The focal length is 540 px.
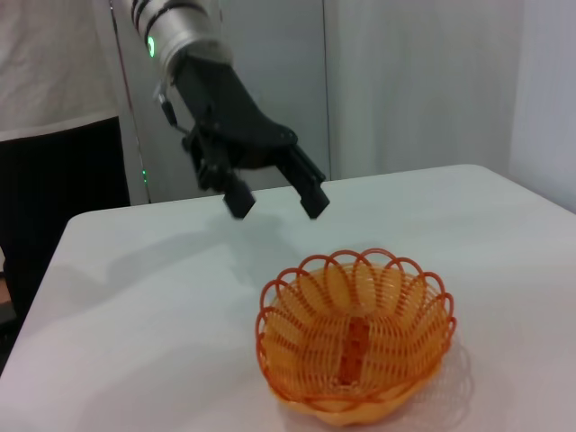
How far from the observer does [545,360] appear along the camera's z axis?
1.377 ft

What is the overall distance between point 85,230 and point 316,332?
37.8 centimetres

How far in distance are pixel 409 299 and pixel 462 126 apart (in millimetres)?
566

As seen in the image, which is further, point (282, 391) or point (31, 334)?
point (31, 334)

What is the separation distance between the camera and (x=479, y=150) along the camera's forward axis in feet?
2.941

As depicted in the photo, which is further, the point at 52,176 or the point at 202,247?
the point at 52,176

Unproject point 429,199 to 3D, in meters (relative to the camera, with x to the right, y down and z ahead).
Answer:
(0.178, -0.024, 0.717)

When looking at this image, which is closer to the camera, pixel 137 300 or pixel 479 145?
pixel 137 300

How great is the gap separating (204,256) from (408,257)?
0.221 meters

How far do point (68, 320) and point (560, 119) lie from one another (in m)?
0.617

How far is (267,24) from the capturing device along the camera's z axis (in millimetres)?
1623

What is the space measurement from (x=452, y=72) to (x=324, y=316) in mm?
630

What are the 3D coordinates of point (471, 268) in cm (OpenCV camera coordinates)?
(17.7, 5.1, 54.8)

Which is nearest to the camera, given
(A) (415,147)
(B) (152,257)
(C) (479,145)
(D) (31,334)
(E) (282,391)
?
(E) (282,391)

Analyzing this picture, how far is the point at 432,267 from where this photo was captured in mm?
553

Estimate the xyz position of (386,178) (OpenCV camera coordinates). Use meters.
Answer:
(0.135, -0.057, 0.797)

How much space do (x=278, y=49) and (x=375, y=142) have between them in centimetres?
51.2

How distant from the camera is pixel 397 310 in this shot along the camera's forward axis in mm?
457

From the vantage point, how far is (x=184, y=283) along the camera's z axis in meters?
0.556

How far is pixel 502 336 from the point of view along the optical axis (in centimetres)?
44.9

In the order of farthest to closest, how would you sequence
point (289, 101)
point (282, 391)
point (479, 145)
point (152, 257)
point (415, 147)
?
1. point (289, 101)
2. point (415, 147)
3. point (479, 145)
4. point (152, 257)
5. point (282, 391)

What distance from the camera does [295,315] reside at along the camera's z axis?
44.8 centimetres

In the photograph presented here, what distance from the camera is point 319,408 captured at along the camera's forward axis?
1.136 feet
